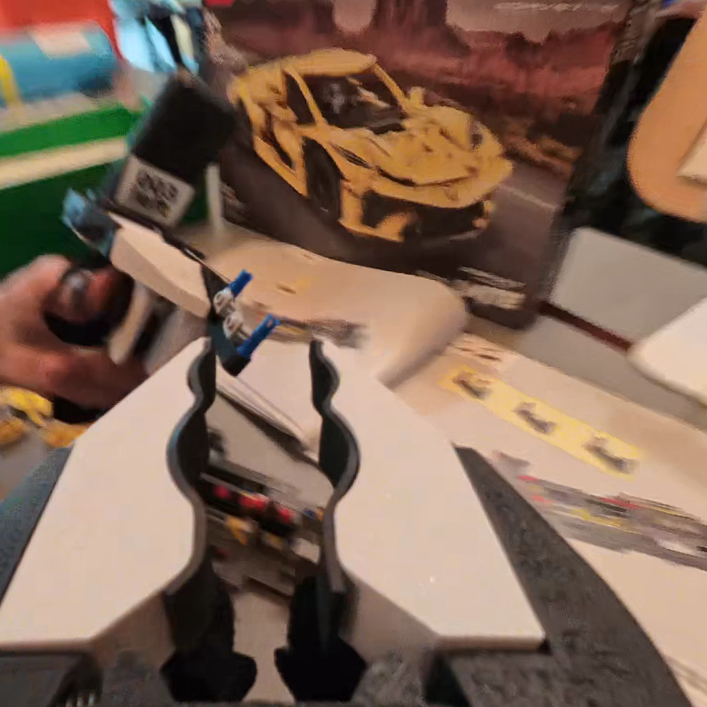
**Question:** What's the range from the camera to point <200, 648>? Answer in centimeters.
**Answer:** 21.9 centimeters

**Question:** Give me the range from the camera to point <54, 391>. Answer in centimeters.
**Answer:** 25.0 centimeters

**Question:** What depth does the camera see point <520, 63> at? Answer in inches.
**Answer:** 14.9 inches

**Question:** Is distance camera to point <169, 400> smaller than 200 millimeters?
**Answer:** Yep

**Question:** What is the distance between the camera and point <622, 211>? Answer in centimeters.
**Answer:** 218.8 centimeters

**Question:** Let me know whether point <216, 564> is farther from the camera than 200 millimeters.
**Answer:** Yep

